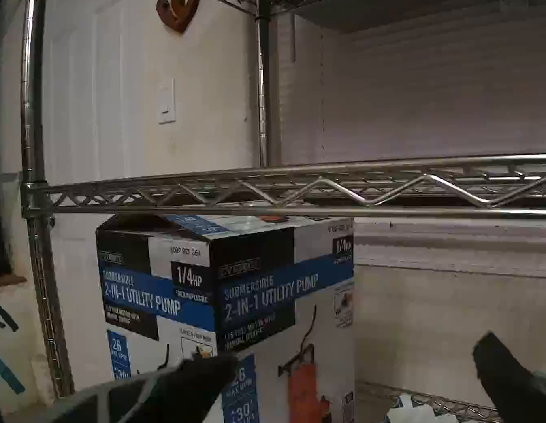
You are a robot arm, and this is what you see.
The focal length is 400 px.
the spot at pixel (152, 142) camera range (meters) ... 1.20
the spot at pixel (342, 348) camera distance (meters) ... 0.51
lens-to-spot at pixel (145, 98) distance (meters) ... 1.21
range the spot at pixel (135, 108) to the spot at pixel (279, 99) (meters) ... 0.55
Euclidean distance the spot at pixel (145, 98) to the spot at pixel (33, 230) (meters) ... 0.81
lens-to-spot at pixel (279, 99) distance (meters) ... 0.98
